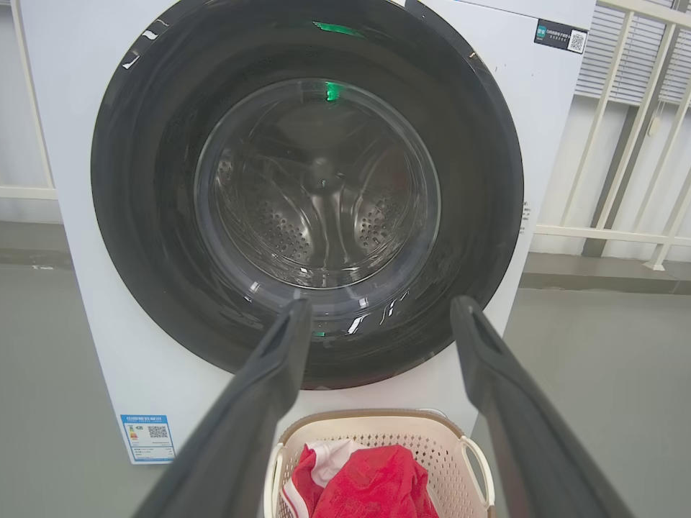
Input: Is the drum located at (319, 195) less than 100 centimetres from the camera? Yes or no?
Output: Yes
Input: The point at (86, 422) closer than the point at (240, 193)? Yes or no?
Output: No
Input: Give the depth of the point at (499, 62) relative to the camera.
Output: ~37.6 centimetres
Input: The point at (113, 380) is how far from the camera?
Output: ~53.8 centimetres
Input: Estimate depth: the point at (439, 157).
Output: ~39.1 centimetres
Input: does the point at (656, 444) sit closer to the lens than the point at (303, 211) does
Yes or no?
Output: No
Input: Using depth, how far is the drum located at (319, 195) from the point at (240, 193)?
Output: ~10.0 centimetres
